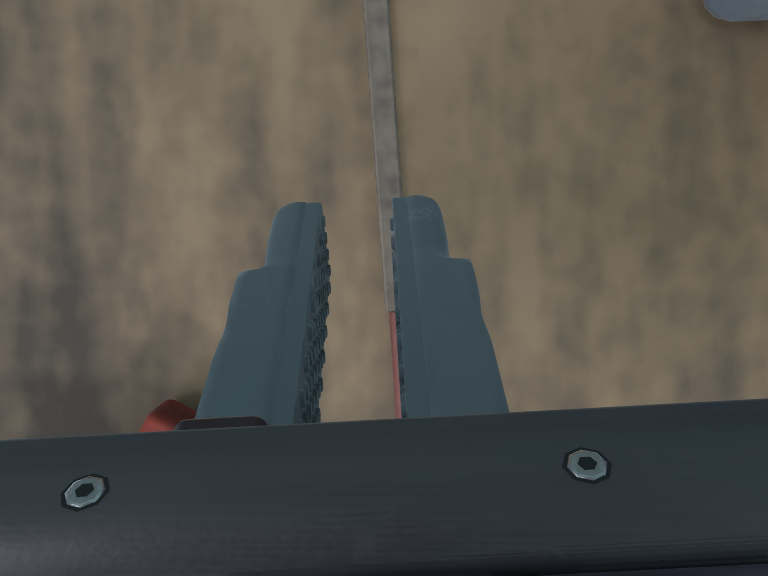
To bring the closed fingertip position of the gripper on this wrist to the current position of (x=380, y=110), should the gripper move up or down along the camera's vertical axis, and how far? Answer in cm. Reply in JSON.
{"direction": "up", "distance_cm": 4.0}

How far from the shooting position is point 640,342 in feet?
0.71

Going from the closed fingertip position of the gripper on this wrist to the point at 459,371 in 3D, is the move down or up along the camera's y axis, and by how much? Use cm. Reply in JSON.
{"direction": "down", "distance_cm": 2.4}

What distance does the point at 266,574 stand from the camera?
6.2 centimetres

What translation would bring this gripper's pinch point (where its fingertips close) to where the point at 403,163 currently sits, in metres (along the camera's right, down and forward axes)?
(0.011, -0.026, 0.048)

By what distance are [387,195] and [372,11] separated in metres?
0.05

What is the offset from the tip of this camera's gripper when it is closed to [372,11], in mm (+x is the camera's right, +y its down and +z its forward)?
(2, -68, 41)

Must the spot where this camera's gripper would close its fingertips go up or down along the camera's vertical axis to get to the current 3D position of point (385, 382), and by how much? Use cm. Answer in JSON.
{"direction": "down", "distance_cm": 4.0}

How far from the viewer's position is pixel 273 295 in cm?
12.4

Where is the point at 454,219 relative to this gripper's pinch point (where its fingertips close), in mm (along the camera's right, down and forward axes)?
(27, -9, 49)

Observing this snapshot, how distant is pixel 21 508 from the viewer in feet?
0.23

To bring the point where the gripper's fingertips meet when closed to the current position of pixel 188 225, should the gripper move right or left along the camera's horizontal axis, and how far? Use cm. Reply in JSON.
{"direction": "left", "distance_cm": 5.3}

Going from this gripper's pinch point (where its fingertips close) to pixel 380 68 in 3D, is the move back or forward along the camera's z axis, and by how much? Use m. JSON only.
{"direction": "forward", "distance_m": 0.043}

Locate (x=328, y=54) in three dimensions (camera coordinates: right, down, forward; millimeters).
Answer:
(-16, -69, 208)

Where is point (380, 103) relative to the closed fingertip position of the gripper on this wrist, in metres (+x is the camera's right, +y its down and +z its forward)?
(0.005, -0.042, 0.043)

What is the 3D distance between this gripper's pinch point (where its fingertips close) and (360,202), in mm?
50

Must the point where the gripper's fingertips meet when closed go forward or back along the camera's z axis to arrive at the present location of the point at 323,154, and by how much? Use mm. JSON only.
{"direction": "forward", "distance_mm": 47}

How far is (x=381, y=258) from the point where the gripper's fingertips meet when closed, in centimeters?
4.7
